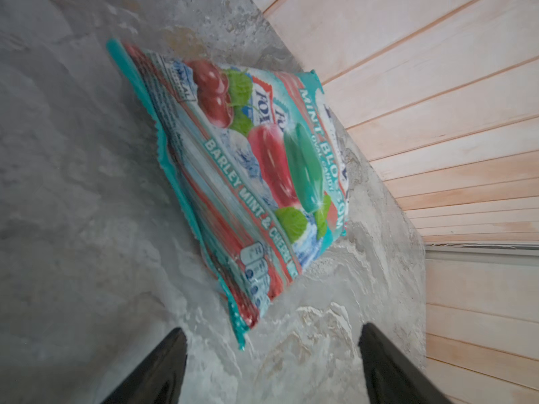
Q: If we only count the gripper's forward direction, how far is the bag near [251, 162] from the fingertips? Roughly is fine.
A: Estimated 5 cm.
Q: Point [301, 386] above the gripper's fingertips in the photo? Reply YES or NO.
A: NO.
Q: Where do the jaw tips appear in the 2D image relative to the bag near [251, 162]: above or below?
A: The jaw tips appear below the bag near [251, 162] in the 2D image.
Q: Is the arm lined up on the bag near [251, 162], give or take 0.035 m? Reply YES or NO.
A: NO
